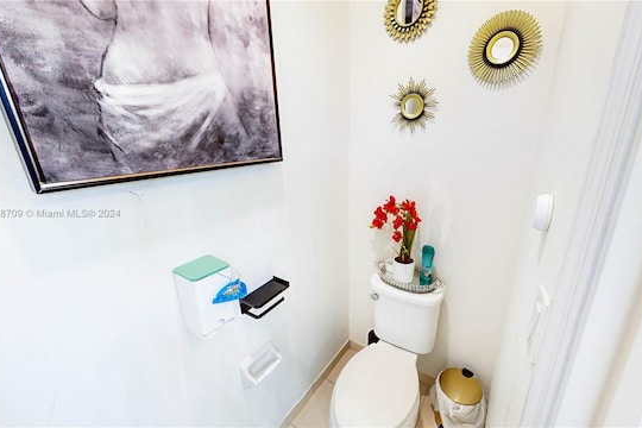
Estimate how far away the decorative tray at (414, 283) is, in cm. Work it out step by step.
Endpoints: (376, 272), (442, 284)
Actual size: about 33.2 cm
Apparent size = sqrt((442 - 376)^2 + (284 - 272)^2) = 67 px
Focal length: about 270 px
Depth = focal length * actual size / apparent size = 270 * 33.2 / 67 = 133.8 cm
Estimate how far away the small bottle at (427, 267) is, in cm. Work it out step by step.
Endpoints: (428, 244), (425, 286)
Actual size: about 20.3 cm
Apparent size = sqrt((428 - 425)^2 + (286 - 244)^2) = 42 px
Depth = focal length * actual size / apparent size = 270 * 20.3 / 42 = 130.5 cm
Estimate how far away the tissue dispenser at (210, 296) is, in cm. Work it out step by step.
Endpoints: (206, 255), (206, 337)
Actual size: about 24.5 cm
Apparent size = 337 - 255 = 82 px
Depth = focal length * actual size / apparent size = 270 * 24.5 / 82 = 80.7 cm
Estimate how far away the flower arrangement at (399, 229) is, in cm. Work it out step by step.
Endpoints: (409, 199), (396, 261)
Actual size: about 29.9 cm
Apparent size = sqrt((409 - 396)^2 + (261 - 199)^2) = 63 px
Depth = focal length * actual size / apparent size = 270 * 29.9 / 63 = 128.1 cm
